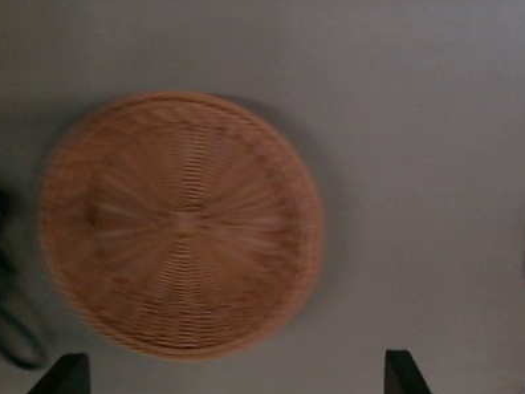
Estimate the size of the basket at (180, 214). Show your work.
Real size ≈ 29.3 cm
Opposite edges: (39, 226), (322, 226)
Size in the image = 322 - 39 = 283 px
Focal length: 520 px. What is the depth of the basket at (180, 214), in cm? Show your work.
Distance from the camera = focal length * real size / size in the image = 520 * 29.3 / 283 = 53.8 cm
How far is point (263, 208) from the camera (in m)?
0.57
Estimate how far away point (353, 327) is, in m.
0.60
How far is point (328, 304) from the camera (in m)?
0.60
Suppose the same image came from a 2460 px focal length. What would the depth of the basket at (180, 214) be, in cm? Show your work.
Distance from the camera = focal length * real size / size in the image = 2460 * 29.3 / 283 = 254.7 cm
